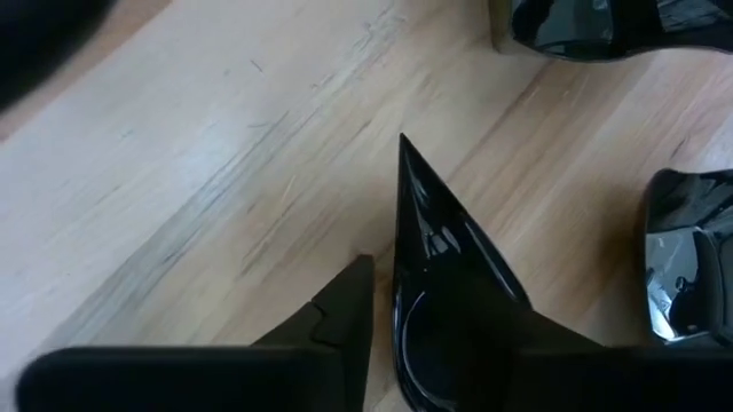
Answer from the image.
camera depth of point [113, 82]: 0.103 m
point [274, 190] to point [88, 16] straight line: 0.069 m
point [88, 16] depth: 0.102 m
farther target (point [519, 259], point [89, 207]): point [519, 259]
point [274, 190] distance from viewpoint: 0.113 m
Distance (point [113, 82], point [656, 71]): 0.197 m
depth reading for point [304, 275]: 0.115 m
